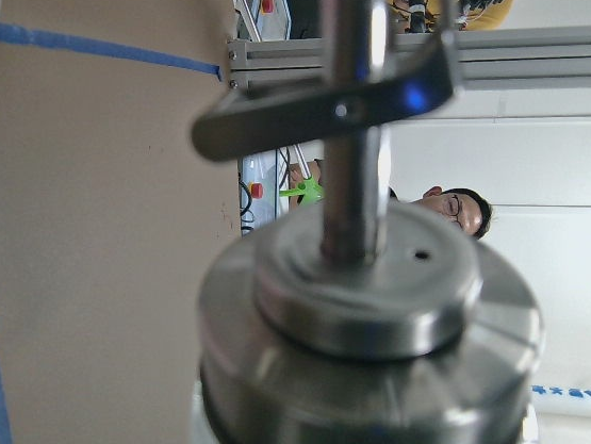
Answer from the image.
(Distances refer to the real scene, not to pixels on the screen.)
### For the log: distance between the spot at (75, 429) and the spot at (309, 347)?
Roughly 28.8cm.

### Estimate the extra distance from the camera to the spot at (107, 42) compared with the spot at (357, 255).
About 23.1cm further away.

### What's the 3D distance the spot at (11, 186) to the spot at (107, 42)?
Somewhere around 13.8cm.

